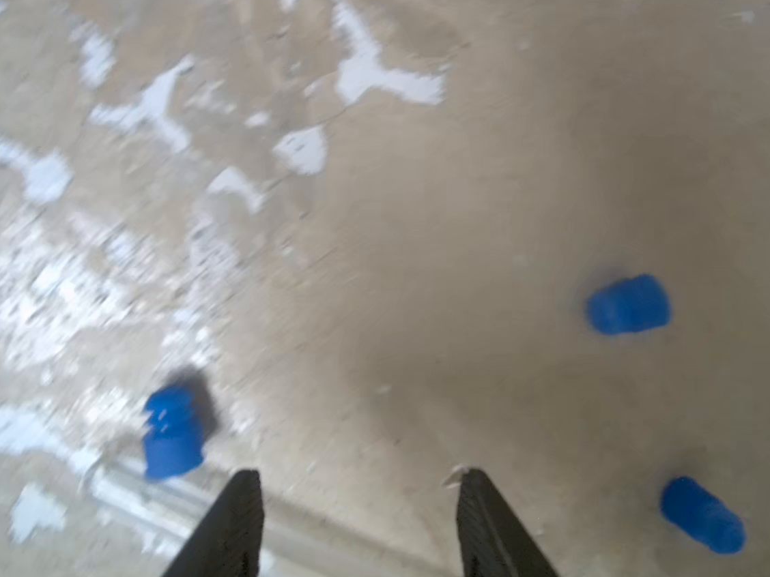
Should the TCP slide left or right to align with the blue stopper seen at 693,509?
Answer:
right
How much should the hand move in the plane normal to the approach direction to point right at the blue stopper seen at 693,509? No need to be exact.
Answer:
11 centimeters to the right, 6 centimeters down
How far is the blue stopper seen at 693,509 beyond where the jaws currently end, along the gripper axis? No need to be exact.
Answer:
approximately 4 centimeters
